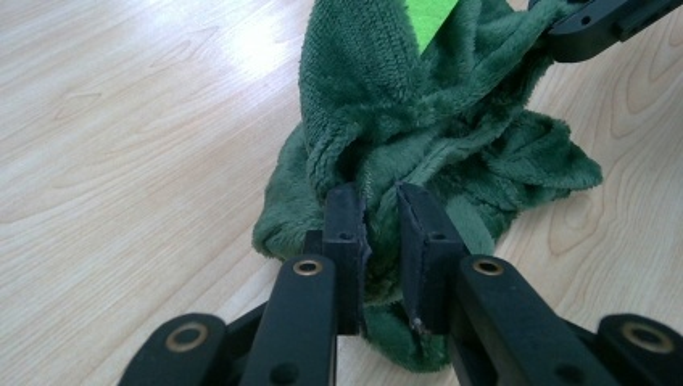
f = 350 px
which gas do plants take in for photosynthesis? Carbon dioxide
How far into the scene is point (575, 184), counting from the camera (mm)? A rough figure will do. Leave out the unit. 162
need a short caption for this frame Robot gripper at a rumpled green cloth.
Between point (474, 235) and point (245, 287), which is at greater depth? point (245, 287)
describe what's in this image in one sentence A black two-fingered gripper is at a crumpled dark green fuzzy cloth, with a bright green patch at the top and another black mechanical part at the upper right.
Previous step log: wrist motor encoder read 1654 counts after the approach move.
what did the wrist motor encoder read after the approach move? It read 1654 counts.
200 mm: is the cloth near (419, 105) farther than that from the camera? no
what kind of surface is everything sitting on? It's a light surface with a wood-grain pattern.
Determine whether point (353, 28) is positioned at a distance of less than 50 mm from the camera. no
